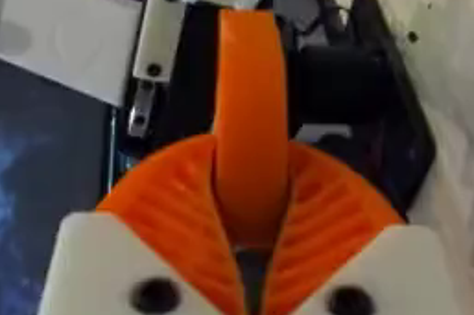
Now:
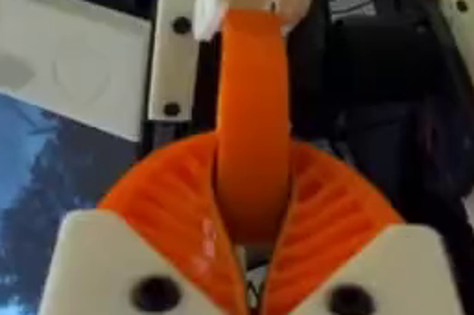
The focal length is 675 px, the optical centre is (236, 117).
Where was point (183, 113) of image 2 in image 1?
[164, 74]
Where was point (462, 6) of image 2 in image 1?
[412, 37]
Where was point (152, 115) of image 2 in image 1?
[135, 76]
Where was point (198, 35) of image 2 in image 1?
out of view
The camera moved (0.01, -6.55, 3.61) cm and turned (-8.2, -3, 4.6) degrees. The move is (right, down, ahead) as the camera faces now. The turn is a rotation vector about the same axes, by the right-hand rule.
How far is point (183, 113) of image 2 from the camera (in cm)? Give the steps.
Same point in image 1: (164, 74)
Lens distortion: small
Corrected for the turn = (164, 74) rotated by (8.2, 3, -4.6) degrees = (191, -19)
Disparity in y = -19 - 113 = -132 px
Pixels from centre = -19 - 117 = -136 px
Depth = (focal length × move down - pixels from centre × move ahead) / disparity = (675 × (-6.55) - (-136) × 3.61) / (-132) = (-4421.25 - (-490.96)) / (-132) = -3930.29 / (-132) = 29.8 cm
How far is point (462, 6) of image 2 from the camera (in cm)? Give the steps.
Same point in image 1: (412, 37)
Lens distortion: small
Corrected for the turn = (412, 37) rotated by (8.2, 3, -4.6) degrees = (445, -81)
Disparity in y = -81 - 6 = -87 px
Pixels from centre = -81 - 117 = -198 px
Depth = (focal length × move down - pixels from centre × move ahead) / disparity = (675 × (-6.55) - (-198) × 3.61) / (-87) = (-4421.25 - (-714.78)) / (-87) = -3706.47 / (-87) = 42.6 cm
